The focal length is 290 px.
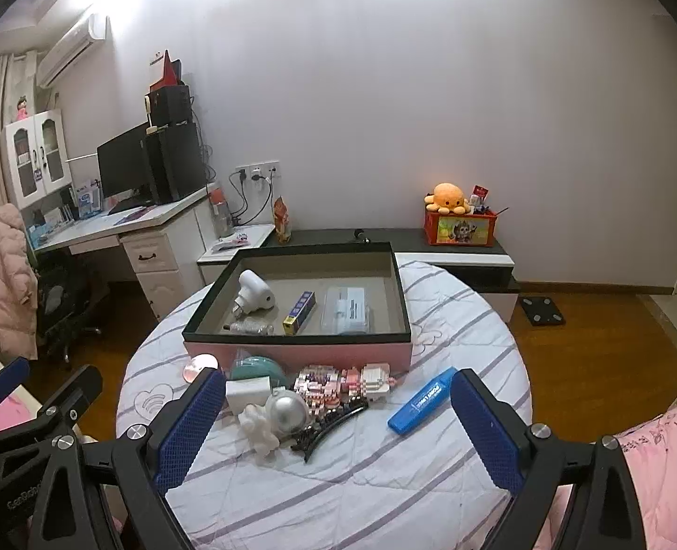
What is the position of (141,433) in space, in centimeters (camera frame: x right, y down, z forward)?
(-5.8, 4.6, 6.1)

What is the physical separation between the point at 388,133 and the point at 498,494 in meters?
1.397

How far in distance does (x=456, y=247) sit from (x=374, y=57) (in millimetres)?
984

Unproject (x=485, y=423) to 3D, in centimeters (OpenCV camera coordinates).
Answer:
(4.8, 4.7, 7.6)

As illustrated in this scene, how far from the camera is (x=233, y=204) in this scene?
1.512m

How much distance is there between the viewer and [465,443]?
227mm

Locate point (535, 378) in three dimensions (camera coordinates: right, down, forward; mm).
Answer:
(892, 447, 1020)

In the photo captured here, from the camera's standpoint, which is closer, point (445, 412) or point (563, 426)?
point (445, 412)

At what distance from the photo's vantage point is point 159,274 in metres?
1.159

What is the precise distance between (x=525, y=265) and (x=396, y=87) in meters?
1.235

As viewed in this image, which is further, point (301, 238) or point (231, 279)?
point (301, 238)

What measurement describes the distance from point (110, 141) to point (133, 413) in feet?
5.724

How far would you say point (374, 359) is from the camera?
314 mm

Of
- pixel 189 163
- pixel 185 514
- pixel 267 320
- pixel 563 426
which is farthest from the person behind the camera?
pixel 189 163

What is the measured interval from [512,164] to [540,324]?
868 millimetres

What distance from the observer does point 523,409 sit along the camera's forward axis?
9.74 inches

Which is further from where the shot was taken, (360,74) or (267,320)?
(360,74)

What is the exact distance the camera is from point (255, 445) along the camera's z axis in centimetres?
22.8

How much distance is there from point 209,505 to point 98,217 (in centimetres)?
197.1

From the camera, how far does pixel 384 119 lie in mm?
1228

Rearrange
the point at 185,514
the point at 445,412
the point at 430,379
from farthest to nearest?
the point at 430,379
the point at 445,412
the point at 185,514

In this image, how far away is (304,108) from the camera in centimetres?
123.4

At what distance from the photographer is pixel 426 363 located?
0.328 meters
